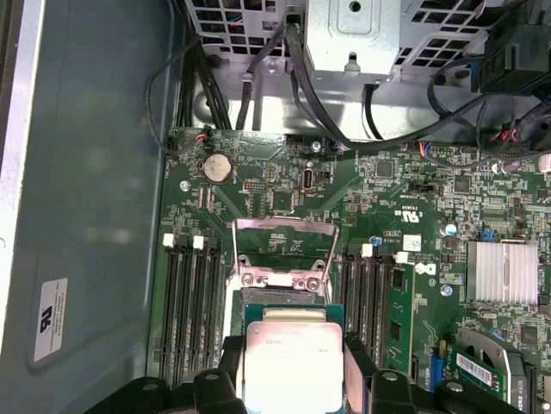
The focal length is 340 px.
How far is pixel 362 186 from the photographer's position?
0.826 feet

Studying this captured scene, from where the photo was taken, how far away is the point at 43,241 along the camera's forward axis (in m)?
0.12

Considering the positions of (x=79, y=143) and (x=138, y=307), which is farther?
(x=138, y=307)

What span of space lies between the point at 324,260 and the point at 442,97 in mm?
162

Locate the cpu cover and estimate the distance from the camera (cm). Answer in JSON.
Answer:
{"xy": [285, 225], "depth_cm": 24.9}

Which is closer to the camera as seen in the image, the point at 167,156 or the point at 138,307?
the point at 138,307

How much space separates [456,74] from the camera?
0.27m

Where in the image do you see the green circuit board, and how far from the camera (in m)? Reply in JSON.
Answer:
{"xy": [387, 208], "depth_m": 0.250}

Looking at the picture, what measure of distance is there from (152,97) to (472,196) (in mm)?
237

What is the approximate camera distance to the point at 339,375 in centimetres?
14.5

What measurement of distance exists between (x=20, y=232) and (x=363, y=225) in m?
0.20

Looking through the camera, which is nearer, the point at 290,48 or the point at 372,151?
the point at 290,48

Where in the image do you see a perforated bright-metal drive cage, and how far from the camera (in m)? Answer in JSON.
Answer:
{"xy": [353, 34], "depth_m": 0.175}

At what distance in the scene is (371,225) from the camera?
0.25m

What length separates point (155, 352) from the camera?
0.24 m

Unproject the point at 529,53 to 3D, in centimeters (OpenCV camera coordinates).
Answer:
(13.7, -8.4, 18.1)

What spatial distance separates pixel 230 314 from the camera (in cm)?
24.2

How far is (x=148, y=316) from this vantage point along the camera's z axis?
243mm

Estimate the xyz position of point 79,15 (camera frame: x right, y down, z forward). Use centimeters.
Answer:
(-7.3, -7.3, 12.8)

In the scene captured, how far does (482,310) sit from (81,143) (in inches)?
10.65
